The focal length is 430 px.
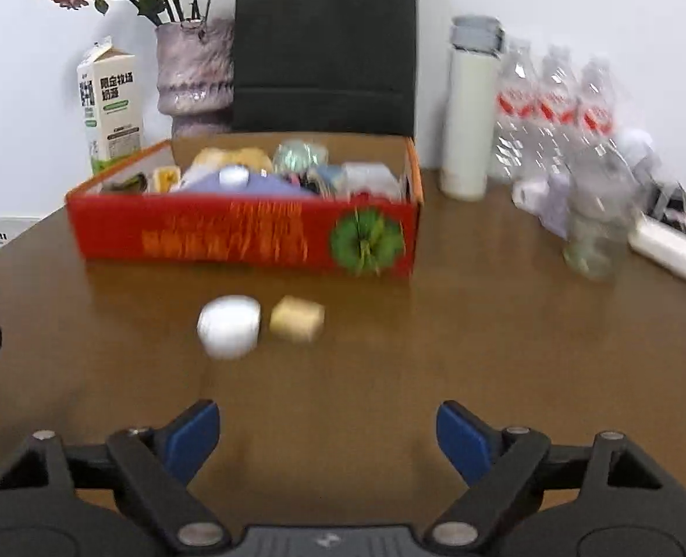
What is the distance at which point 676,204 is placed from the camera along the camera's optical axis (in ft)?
1.71

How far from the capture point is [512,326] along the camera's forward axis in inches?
11.87

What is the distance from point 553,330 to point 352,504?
0.20 metres

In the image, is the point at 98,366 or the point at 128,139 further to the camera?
the point at 128,139

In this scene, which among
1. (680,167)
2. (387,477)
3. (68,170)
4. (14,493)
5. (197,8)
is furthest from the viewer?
(68,170)

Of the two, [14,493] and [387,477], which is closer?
[14,493]

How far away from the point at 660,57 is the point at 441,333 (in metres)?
0.60

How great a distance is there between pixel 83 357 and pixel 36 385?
41mm

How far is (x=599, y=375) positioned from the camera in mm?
255

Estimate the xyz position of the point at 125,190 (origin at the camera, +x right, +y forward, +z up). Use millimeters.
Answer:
(-246, 443, 103)

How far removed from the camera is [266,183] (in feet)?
1.38

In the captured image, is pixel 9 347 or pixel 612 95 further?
pixel 612 95

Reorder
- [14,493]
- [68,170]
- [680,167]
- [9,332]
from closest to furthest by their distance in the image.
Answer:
1. [14,493]
2. [9,332]
3. [680,167]
4. [68,170]

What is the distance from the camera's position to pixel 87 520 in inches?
1.95

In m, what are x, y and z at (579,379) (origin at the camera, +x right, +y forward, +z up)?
(0.158, 0.252, -0.065)

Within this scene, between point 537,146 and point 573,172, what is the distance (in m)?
0.23

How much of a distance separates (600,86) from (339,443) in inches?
23.94

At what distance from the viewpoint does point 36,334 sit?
0.28m

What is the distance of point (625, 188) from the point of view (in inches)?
12.85

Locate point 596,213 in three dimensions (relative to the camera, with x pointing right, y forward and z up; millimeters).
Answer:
(235, 350, 63)

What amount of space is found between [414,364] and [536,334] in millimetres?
103

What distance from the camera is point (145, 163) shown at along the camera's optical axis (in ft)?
1.57

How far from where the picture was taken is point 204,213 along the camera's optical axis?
334 millimetres
